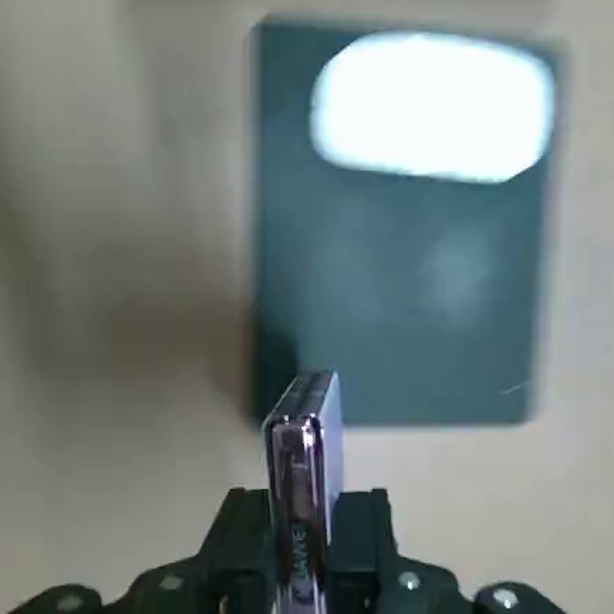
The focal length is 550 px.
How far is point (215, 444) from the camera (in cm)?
28.6
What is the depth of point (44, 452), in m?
0.276
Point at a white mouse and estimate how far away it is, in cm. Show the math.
Position in the image: (434, 105)
Edges: (313, 92), (554, 118)
Size in the image = sqrt((554 - 313)^2 + (118 - 92)^2) = 242 px
True size: about 12.4 cm
Depth = focal length * true size / size in the image = 550 * 12.4 / 242 = 28.2 cm
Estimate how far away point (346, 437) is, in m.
0.294
